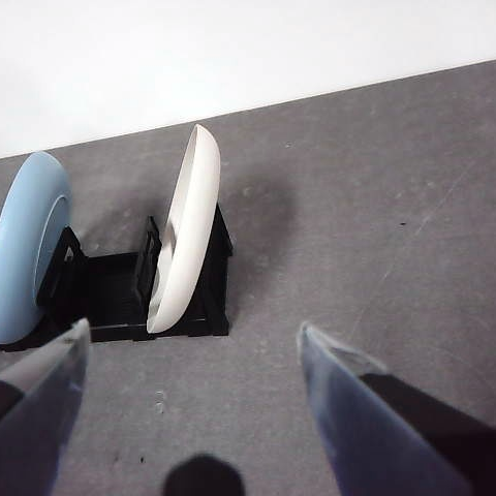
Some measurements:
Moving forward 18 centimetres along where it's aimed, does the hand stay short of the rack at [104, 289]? yes
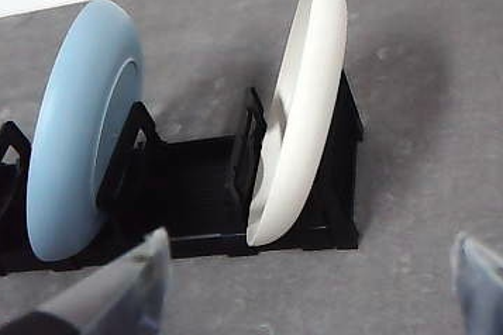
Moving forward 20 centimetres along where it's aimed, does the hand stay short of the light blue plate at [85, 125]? yes
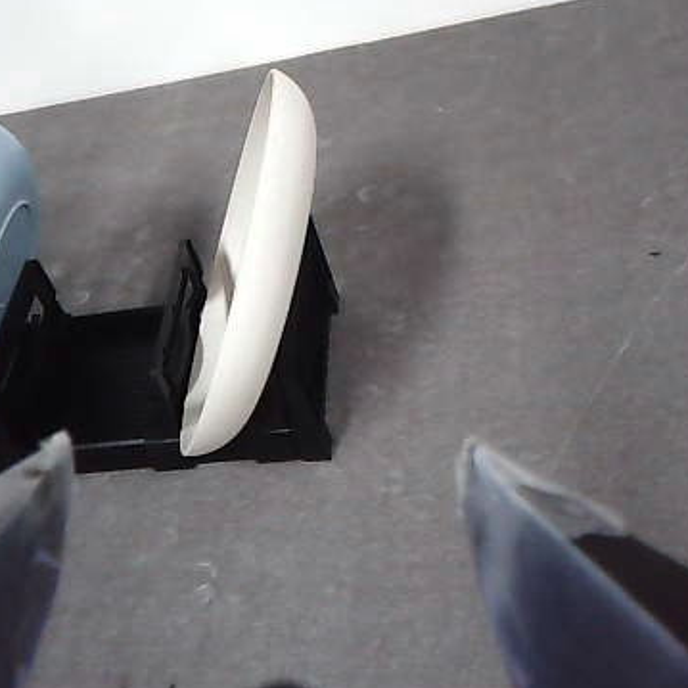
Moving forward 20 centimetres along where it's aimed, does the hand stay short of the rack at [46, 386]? yes
